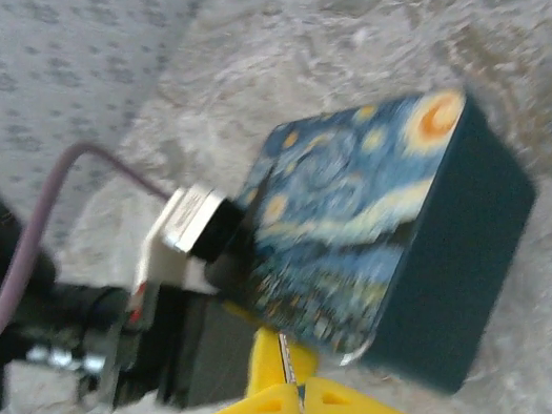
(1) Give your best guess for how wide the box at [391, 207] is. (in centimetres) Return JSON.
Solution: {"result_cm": 12.5}
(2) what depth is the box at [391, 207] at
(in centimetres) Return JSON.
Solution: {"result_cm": 17.7}
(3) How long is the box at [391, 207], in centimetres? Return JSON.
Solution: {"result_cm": 17.5}
